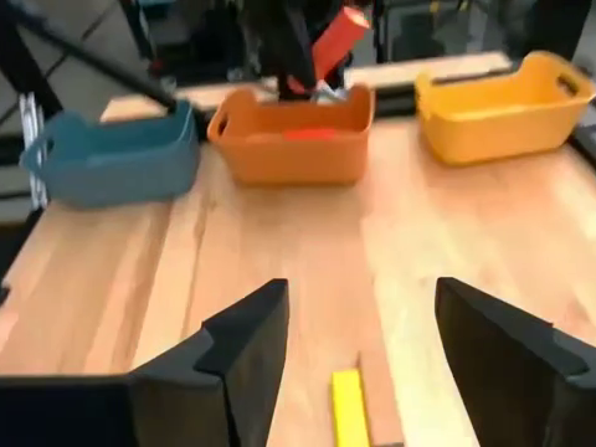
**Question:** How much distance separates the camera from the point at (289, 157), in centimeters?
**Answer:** 48.0 centimeters.

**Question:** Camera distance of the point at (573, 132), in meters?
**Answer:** 0.503 meters.

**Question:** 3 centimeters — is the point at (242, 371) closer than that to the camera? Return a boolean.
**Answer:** False

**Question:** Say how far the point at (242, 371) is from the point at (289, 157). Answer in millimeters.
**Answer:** 424 millimeters.

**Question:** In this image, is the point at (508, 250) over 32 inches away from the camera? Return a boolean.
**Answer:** False

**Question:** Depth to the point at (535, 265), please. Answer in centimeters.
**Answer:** 39.1 centimeters.

